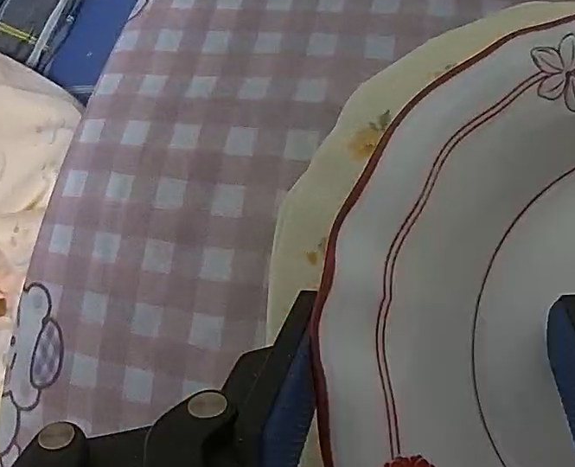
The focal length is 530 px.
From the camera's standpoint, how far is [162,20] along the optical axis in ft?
0.76

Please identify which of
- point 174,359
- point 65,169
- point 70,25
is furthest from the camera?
point 70,25

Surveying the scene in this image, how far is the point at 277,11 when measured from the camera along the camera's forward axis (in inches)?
8.64

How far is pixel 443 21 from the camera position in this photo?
200 millimetres

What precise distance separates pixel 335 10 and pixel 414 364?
0.528 ft

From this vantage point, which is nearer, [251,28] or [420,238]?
[420,238]

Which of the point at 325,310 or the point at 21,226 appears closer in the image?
the point at 325,310

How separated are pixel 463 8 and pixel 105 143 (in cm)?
16.3

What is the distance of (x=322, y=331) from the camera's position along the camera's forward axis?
0.350 ft

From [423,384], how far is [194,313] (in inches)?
3.90

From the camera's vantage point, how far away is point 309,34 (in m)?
0.21

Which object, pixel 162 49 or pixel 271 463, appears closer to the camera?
pixel 271 463

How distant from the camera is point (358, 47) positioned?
0.672 ft

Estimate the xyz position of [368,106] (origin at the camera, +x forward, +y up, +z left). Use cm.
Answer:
(15.2, 3.7, -2.3)

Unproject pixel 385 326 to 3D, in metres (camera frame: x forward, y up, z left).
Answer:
(0.109, -0.020, -0.020)

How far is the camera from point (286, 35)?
0.703 ft

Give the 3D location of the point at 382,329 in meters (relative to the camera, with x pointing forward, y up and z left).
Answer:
(0.109, -0.020, -0.019)

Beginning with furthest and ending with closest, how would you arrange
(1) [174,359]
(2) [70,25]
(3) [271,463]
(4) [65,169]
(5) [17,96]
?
(2) [70,25] > (5) [17,96] > (4) [65,169] > (1) [174,359] > (3) [271,463]

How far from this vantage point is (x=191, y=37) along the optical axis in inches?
8.85

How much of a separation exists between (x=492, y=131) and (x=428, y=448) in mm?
75

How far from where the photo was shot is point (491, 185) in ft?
0.40

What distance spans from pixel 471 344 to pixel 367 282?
3.1cm

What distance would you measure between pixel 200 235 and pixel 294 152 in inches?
1.83
